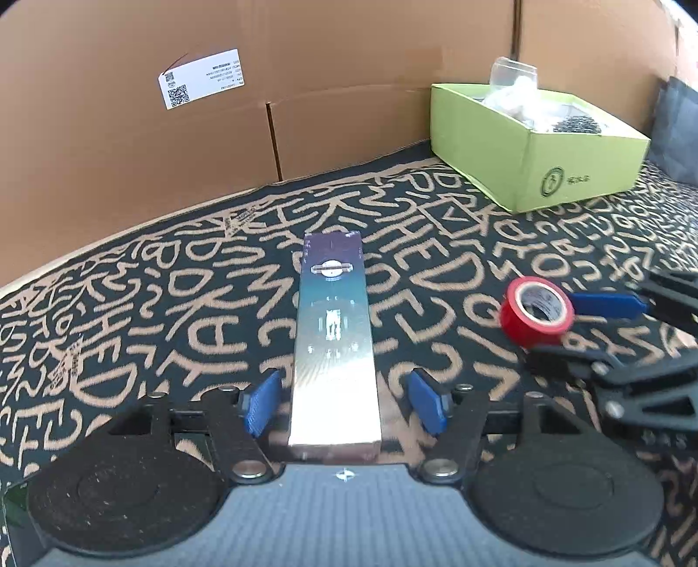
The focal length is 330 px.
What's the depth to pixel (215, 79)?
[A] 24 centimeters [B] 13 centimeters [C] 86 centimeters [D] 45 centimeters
A
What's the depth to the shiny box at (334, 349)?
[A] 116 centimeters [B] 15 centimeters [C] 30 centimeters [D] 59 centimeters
B
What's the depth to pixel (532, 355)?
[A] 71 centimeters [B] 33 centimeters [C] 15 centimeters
C
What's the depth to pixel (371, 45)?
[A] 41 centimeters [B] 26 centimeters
B
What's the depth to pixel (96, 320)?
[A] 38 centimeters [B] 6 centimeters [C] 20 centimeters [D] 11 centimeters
C
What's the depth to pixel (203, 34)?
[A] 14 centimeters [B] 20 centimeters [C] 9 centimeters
B
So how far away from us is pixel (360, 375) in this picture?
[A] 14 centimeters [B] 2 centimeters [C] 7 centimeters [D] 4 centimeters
A
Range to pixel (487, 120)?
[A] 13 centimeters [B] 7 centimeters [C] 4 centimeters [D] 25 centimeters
D
